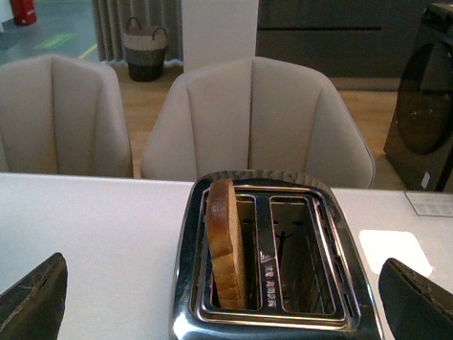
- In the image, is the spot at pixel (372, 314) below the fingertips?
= yes
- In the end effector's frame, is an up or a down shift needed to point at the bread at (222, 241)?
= down
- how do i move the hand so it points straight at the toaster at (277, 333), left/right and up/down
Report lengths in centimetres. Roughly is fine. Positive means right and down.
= 5, 15
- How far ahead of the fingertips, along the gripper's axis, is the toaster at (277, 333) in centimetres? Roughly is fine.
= 10
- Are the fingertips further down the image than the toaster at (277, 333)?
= no
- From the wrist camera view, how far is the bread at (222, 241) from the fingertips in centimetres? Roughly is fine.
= 19
